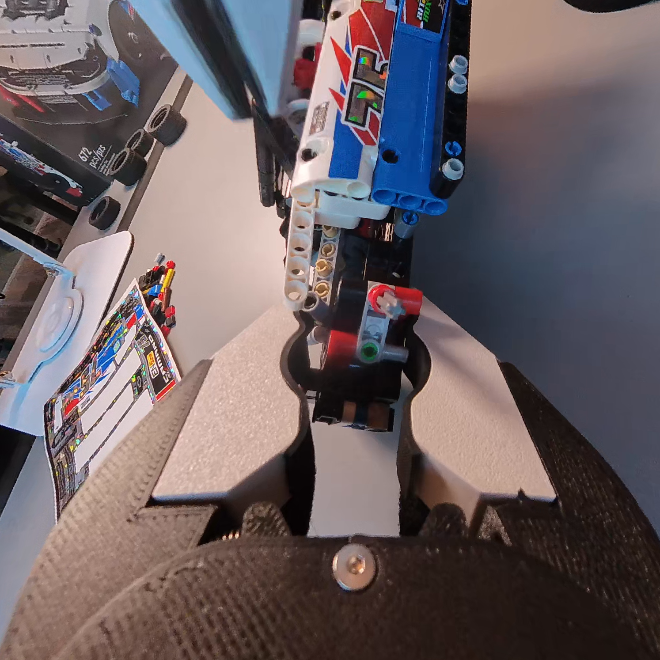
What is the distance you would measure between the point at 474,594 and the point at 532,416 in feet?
0.14

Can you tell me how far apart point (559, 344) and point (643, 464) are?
0.05 meters

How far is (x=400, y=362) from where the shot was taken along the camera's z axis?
0.358 feet

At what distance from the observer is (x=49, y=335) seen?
1.357 feet

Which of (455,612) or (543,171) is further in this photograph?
(543,171)

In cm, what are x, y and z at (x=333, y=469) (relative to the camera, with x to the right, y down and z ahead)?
(0.3, 7.1, 18.2)

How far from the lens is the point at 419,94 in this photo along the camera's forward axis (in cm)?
11.1

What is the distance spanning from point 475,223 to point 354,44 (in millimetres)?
105

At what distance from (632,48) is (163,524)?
27.3 centimetres

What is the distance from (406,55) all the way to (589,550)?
0.14 meters

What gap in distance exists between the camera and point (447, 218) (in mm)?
194

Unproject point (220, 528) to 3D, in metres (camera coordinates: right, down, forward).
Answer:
(-0.018, 0.034, 0.064)

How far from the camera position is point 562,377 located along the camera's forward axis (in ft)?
0.45

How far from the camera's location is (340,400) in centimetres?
11.5

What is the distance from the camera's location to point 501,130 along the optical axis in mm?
194

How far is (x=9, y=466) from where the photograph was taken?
381 mm

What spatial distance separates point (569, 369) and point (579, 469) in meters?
0.09

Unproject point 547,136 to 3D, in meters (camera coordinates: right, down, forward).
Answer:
(0.116, -0.102, 0.177)

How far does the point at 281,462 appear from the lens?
0.07 metres
